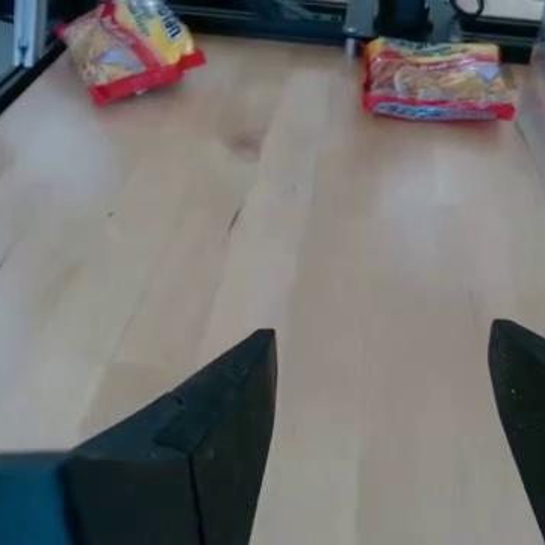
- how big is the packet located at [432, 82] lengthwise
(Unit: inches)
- about 5.0 inches
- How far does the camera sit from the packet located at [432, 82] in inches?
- about 17.2 inches
